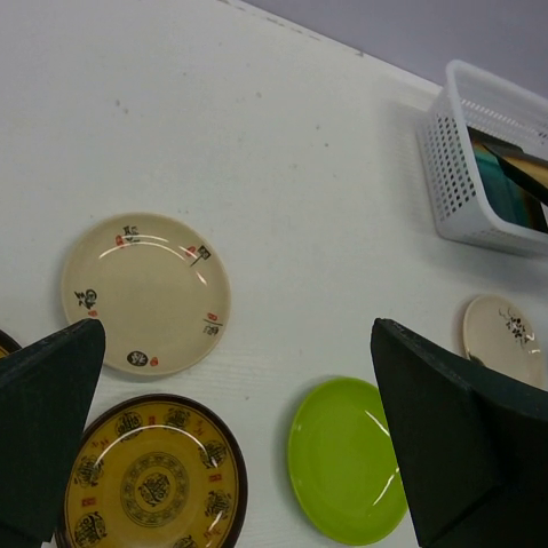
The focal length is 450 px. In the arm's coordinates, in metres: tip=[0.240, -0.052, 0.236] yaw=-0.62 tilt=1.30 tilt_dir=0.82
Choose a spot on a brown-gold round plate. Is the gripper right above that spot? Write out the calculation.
Brown-gold round plate: at (157, 476)
Spot straight below the gripper: (111, 403)
Gap right in the image ≈ 0.041 m
Gap up in the image ≈ -0.054 m
Image right, in the arm's axes = (cos(yaw), sin(yaw)) = (cos(-0.62), sin(-0.62)) = (0.814, -0.581)
Image up, in the arm's axes = (-sin(yaw), cos(yaw)) = (0.581, 0.814)
Move = gap right * image right + gap up * image up = 0.041 * (0.814, -0.581) + (-0.054) * (0.581, 0.814) = (0.002, -0.068) m
Goal = tip + move = (0.240, -0.052) + (0.002, -0.068) = (0.242, -0.120) m
Distance to move = sqrt(0.002^2 + (-0.068)^2) = 0.068 m
Lined up (within 0.02 m)? 0.068 >= 0.02, so no
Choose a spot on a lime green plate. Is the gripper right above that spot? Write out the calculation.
Lime green plate: at (343, 467)
Spot straight below the gripper: (111, 403)
Gap right in the image ≈ 0.223 m
Gap up in the image ≈ -0.049 m
Image right, in the arm's axes = (cos(yaw), sin(yaw)) = (cos(-0.62), sin(-0.62)) = (0.814, -0.581)
Image up, in the arm's axes = (-sin(yaw), cos(yaw)) = (0.581, 0.814)
Move = gap right * image right + gap up * image up = 0.223 * (0.814, -0.581) + (-0.049) * (0.581, 0.814) = (0.153, -0.169) m
Goal = tip + move = (0.240, -0.052) + (0.153, -0.169) = (0.393, -0.221) m
Distance to move = sqrt(0.153^2 + (-0.169)^2) = 0.228 m
Lined up (within 0.02 m)? 0.228 >= 0.02, so no
